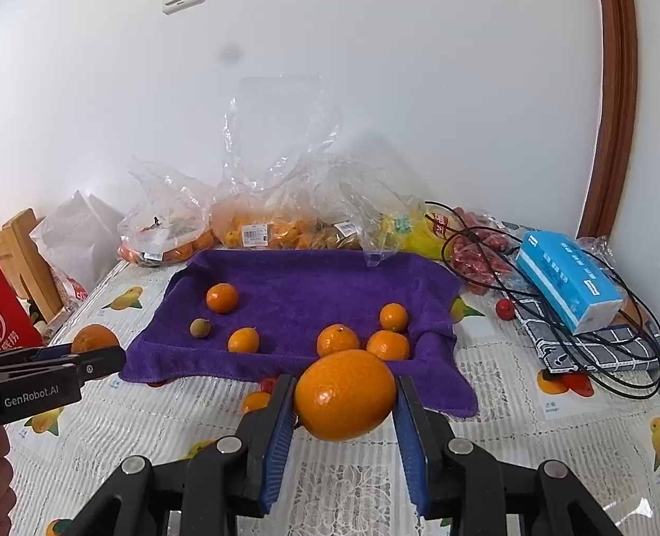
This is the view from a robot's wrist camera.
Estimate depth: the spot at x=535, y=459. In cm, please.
20.8
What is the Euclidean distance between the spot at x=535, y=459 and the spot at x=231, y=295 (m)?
0.389
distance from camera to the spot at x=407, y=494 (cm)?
20.5
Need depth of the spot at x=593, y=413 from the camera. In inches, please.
9.0
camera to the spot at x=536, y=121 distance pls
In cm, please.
46.1
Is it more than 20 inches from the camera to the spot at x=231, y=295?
No.
